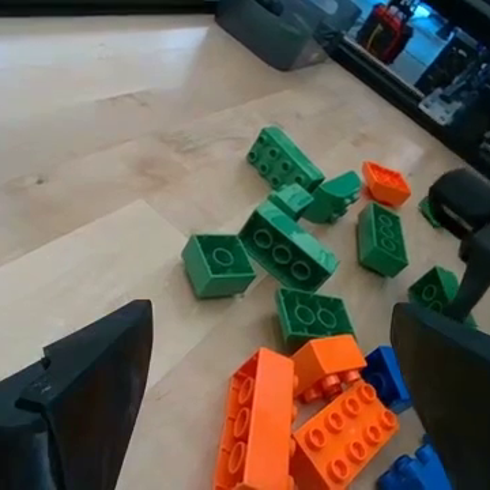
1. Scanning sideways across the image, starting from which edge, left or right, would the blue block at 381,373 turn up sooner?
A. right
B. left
A
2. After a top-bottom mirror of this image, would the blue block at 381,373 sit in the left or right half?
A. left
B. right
B
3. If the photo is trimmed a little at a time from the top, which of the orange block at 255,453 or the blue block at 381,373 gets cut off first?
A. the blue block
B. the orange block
A
